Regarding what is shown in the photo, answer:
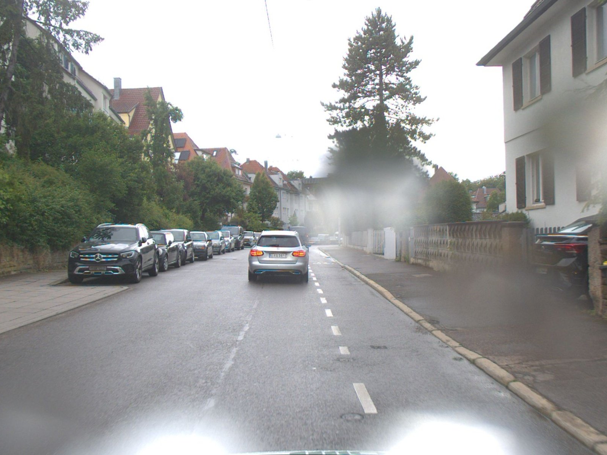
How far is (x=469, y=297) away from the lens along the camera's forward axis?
12.7 m

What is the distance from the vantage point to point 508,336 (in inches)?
327

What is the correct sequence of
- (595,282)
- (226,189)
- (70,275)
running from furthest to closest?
1. (226,189)
2. (70,275)
3. (595,282)

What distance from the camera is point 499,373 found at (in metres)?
6.46

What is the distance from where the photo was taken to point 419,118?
44.8 m

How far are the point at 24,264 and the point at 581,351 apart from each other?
1689 cm

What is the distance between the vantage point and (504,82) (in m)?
21.7

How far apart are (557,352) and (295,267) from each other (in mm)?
10324

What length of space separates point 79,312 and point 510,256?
8.80 m

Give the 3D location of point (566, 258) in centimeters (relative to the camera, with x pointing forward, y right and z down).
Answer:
(1006, 433, 48)

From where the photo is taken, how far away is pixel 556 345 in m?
7.39

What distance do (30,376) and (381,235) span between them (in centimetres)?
3279

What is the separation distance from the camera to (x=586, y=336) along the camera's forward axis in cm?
779

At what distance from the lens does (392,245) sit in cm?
3109

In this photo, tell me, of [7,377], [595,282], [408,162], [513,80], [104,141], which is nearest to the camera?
[7,377]

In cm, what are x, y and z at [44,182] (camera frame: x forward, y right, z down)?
(2318, -977, -163)

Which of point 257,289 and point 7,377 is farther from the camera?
point 257,289

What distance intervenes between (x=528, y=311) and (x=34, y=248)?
1544 cm

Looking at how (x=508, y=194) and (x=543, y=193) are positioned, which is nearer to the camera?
(x=543, y=193)

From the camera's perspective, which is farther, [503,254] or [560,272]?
[503,254]

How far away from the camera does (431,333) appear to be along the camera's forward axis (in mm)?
9218

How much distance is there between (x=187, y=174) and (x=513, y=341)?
58.7 metres

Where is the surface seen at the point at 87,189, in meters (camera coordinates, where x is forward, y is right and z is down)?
(25.66, -9.04, -1.50)
